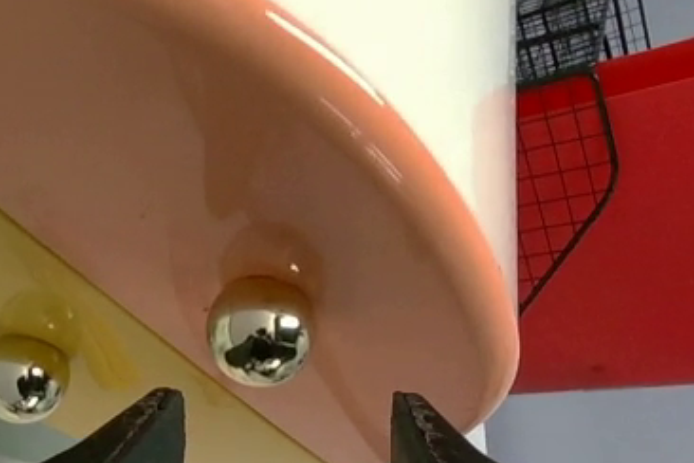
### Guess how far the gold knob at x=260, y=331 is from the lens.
Roughly 15.1 cm.

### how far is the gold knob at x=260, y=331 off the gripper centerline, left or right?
For the gold knob at x=260, y=331: 0.5 cm left.

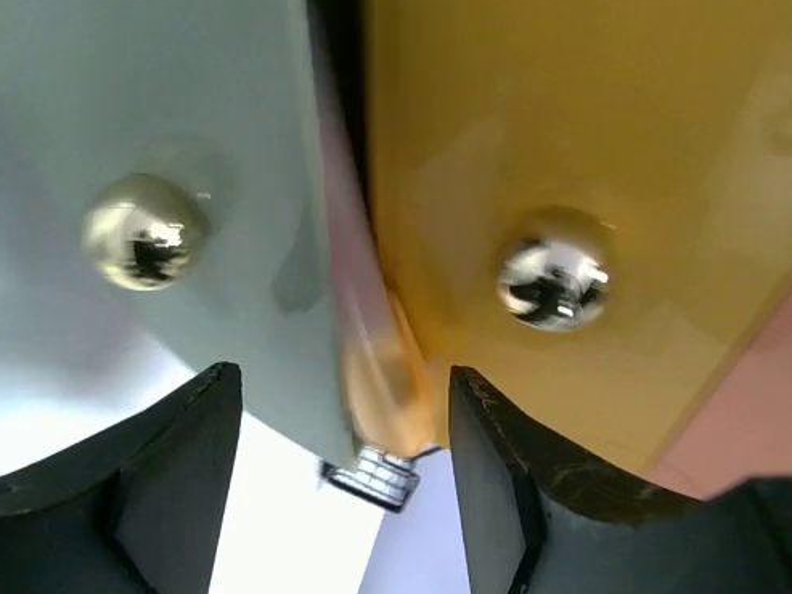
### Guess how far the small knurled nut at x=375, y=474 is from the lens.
Roughly 51.6 cm.

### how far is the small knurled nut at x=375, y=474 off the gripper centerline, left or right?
For the small knurled nut at x=375, y=474: 1.2 cm right.

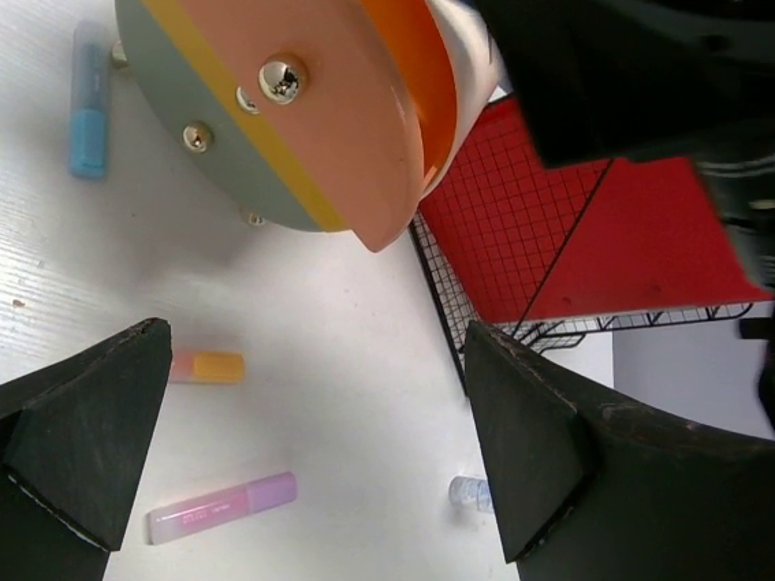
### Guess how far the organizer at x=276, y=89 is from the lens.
Roughly 24.2 cm.

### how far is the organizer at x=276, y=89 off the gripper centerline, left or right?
For the organizer at x=276, y=89: 2.2 cm left.

